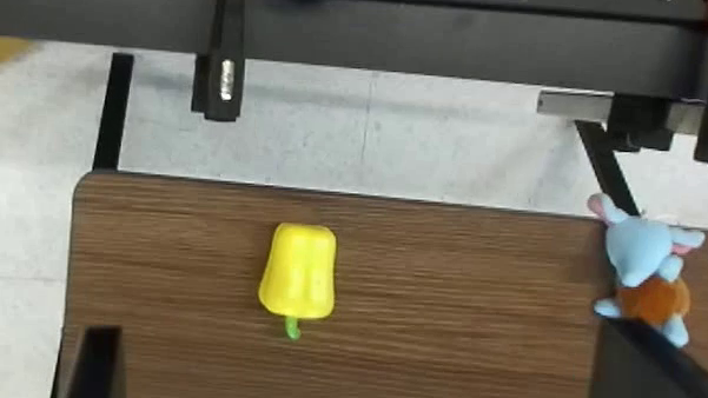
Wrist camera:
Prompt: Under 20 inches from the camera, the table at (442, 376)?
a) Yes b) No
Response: b)

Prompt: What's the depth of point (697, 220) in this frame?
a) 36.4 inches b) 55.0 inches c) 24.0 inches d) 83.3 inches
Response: b)

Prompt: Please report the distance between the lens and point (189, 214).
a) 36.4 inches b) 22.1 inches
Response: b)

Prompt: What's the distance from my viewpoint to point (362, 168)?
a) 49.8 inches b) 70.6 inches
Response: a)

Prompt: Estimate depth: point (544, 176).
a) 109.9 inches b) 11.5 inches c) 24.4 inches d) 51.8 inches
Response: d)

